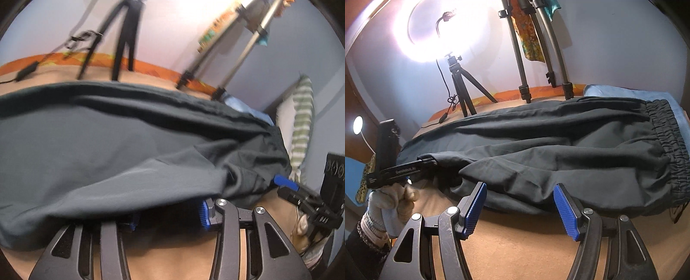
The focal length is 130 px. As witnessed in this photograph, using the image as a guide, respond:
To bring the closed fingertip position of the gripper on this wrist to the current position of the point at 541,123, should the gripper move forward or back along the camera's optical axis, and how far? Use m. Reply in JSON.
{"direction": "forward", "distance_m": 0.069}

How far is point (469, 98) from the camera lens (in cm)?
34.2

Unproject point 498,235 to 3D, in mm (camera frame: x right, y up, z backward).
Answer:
(-27, -120, -155)

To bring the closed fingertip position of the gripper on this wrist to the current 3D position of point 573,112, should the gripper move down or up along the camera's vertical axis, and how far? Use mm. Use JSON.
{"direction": "up", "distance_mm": 92}

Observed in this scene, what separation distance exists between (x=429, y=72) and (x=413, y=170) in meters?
0.585

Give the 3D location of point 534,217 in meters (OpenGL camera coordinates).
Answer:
(0.021, -0.092, -0.159)

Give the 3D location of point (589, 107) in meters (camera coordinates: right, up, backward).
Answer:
(0.109, 0.063, -0.179)

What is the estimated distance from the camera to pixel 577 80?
33.8 centimetres

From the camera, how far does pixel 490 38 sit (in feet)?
0.984

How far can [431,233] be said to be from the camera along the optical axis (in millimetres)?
56

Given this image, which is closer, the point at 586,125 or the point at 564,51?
the point at 586,125

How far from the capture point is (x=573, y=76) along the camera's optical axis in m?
0.332

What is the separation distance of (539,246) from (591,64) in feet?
1.399

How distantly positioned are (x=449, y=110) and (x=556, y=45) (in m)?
0.536

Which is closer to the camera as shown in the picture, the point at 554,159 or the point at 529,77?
the point at 554,159

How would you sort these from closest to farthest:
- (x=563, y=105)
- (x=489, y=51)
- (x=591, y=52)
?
(x=563, y=105) < (x=591, y=52) < (x=489, y=51)

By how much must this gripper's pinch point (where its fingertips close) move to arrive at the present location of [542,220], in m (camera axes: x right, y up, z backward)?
(0.030, -0.058, -0.025)

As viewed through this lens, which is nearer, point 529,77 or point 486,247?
point 486,247

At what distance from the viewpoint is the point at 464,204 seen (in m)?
0.080

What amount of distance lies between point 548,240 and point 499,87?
0.472 m

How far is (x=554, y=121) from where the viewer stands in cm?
19.0

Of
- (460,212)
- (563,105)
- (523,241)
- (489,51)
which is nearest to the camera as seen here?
(460,212)

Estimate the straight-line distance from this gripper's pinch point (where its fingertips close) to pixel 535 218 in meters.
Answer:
0.066

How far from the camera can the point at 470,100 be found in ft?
1.132

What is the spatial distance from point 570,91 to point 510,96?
200mm

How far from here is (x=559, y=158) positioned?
0.151 meters

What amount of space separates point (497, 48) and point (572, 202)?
43.8cm
